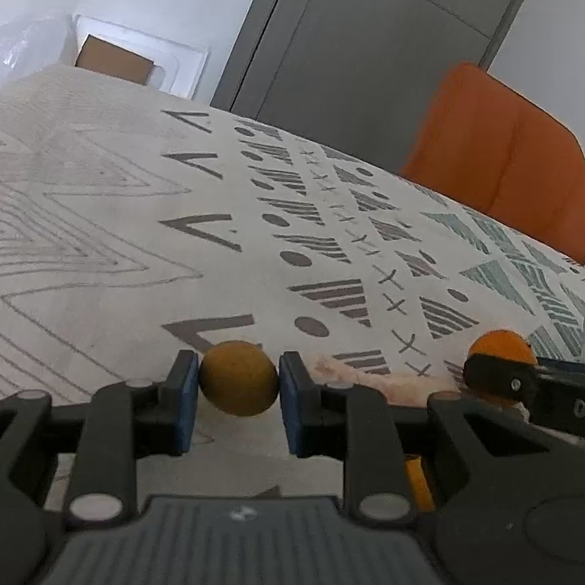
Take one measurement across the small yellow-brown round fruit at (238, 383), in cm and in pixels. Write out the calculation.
Actual span ~ 2.3 cm
Endpoints: (238, 341), (238, 415)
Span in the image = 415 - 341 = 74 px
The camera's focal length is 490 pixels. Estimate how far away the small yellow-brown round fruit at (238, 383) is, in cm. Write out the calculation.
Depth = focal length * actual span / span in the image = 490 * 2.3 / 74 = 15.2 cm
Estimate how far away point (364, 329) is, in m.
0.25
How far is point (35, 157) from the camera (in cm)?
26.6
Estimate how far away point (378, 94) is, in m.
1.66
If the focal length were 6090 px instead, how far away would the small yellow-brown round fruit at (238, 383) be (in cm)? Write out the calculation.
Depth = focal length * actual span / span in the image = 6090 * 2.3 / 74 = 189.3 cm
